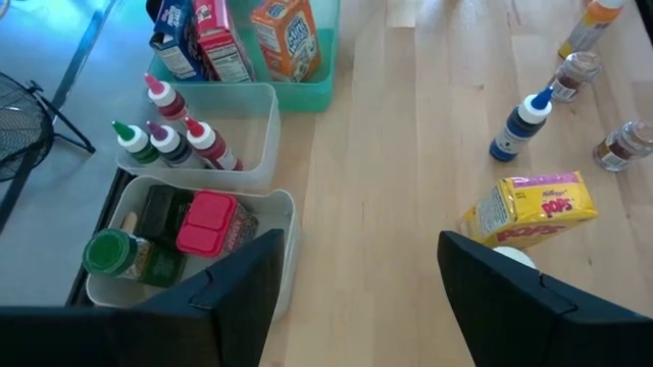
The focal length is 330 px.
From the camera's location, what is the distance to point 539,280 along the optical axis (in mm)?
70

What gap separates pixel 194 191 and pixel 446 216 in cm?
29.4

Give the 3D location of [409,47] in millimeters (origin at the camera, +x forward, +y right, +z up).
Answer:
(508, 124, 216)

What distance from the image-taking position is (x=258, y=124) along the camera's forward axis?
1.556ft

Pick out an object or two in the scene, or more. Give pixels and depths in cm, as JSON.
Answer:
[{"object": "red box", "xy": [207, 221], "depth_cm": 33.1}, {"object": "food boxes", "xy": [230, 36], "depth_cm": 38.8}]

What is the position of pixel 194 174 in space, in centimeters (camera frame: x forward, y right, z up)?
(38.1, -15.6, 1.4)

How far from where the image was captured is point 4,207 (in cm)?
144.5

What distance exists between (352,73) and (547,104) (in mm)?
264

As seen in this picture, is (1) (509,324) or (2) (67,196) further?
(2) (67,196)

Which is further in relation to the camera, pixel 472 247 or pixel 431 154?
pixel 431 154

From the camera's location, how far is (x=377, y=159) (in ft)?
1.43

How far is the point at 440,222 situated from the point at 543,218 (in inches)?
5.43

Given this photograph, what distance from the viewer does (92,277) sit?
325mm

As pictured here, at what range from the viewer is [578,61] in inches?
15.66

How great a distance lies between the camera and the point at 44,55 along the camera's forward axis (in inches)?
73.44

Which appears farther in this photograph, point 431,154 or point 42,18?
point 42,18

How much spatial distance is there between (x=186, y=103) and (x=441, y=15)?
41.5 centimetres

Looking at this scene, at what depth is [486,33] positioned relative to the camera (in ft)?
1.66
